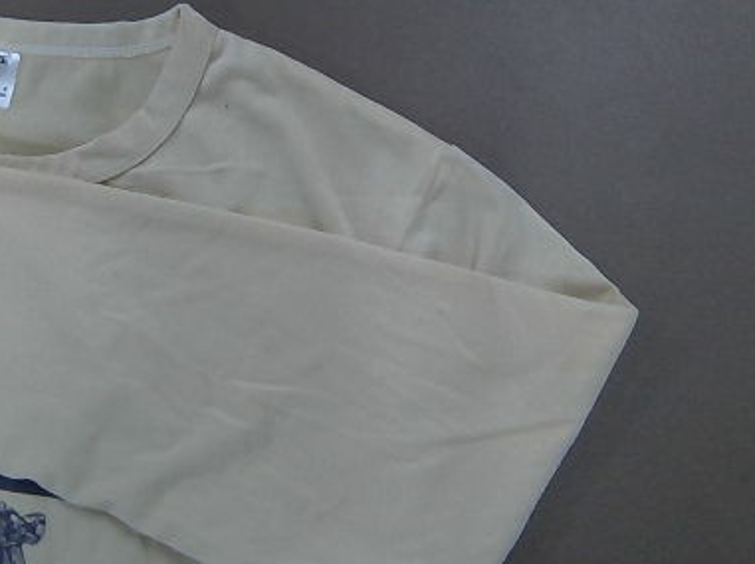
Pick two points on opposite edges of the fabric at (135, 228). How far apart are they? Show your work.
Real size ≈ 20.2 cm
Endpoints: (13, 475), (232, 36)
Size in the image = √((232 − 13)² + (475 − 36)²) = 491 px
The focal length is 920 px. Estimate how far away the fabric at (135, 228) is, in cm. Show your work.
Distance = focal length × real size / size in the image = 920 × 20.2 / 491 = 37.8 cm
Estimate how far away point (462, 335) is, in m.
0.36
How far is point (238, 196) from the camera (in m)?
0.38
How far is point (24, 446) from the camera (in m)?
0.37
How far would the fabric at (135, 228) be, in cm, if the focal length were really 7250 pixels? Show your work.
Distance = focal length × real size / size in the image = 7250 × 20.2 / 491 = 298.3 cm
